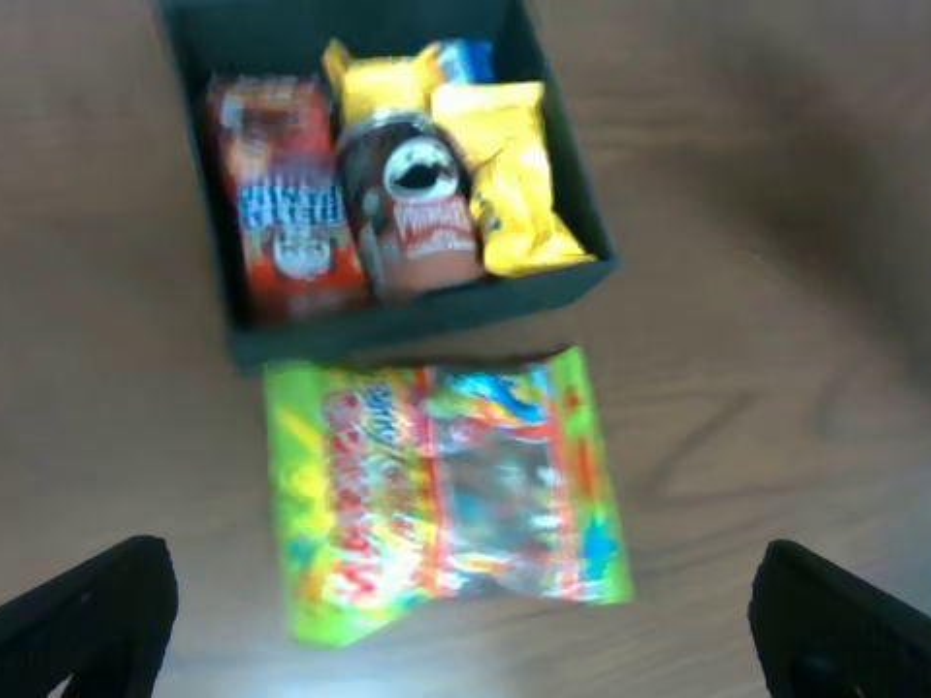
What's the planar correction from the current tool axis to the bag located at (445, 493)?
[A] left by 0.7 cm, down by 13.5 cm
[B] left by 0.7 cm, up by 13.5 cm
A
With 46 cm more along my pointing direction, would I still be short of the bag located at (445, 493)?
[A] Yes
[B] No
B
